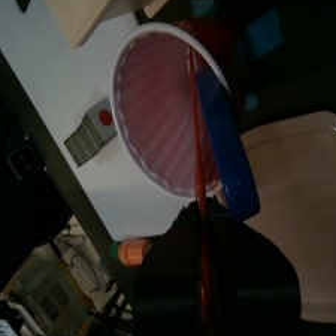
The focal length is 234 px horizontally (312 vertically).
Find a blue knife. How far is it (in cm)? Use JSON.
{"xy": [224, 143], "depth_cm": 11.2}
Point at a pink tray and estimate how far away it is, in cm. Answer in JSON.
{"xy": [320, 218], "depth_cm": 26.4}
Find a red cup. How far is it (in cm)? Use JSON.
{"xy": [154, 114], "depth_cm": 21.5}
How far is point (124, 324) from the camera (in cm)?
69.1
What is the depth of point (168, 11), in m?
0.243
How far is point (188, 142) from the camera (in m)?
0.224
